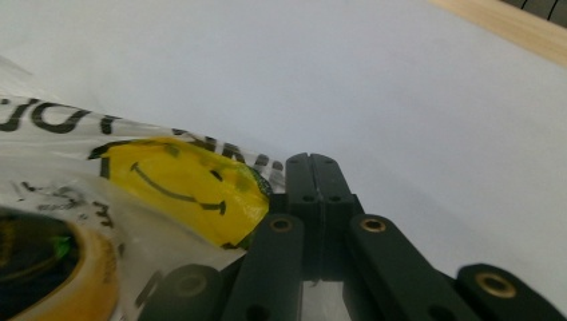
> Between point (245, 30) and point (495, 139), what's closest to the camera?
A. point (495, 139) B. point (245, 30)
A. point (495, 139)
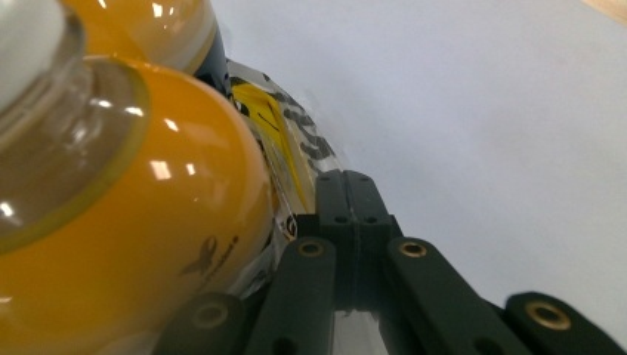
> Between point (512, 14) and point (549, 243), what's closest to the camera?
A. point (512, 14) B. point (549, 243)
B. point (549, 243)
